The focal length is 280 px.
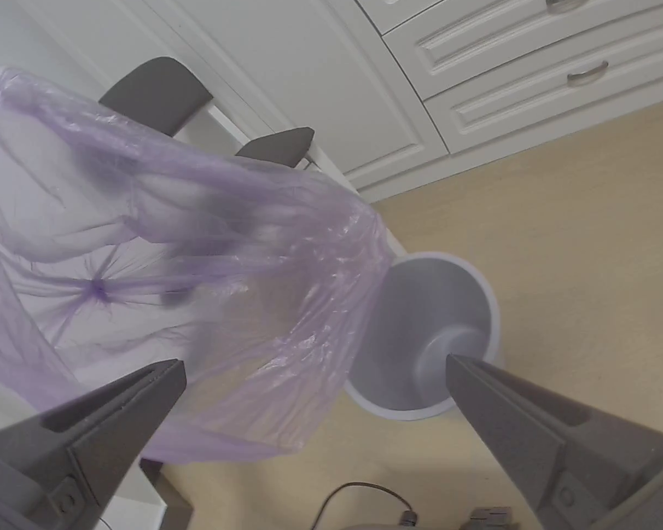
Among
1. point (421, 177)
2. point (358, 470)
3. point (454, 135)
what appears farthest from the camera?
point (421, 177)

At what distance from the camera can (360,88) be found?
0.600m

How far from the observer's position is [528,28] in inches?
15.26

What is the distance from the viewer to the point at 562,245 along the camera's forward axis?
48.6 centimetres

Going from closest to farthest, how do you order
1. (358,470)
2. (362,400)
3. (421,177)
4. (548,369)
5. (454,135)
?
(362,400) → (548,369) → (358,470) → (454,135) → (421,177)

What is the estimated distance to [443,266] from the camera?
395 mm

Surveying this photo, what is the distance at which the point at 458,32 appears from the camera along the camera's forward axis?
0.438 meters

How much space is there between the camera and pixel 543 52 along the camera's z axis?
0.420m

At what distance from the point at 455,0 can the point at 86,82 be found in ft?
3.723

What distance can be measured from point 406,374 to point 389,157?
564 millimetres

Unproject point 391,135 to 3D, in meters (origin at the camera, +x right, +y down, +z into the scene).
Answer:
(0.165, -0.338, 0.700)

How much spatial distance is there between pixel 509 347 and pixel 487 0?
65.7 cm

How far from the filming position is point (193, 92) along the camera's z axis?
23.22 inches

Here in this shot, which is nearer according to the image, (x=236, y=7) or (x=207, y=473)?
(x=236, y=7)

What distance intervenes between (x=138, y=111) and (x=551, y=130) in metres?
1.055

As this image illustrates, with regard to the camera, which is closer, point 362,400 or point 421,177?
point 362,400

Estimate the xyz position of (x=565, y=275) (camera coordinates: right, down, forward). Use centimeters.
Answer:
(44.4, 3.5, 45.9)

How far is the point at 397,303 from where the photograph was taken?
1.585ft

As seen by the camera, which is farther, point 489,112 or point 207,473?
point 207,473

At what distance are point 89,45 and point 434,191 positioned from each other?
1.188 m

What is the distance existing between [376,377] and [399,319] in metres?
0.112

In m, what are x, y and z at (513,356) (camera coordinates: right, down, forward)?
(0.324, 0.171, 0.459)

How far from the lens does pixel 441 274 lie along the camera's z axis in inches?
16.28
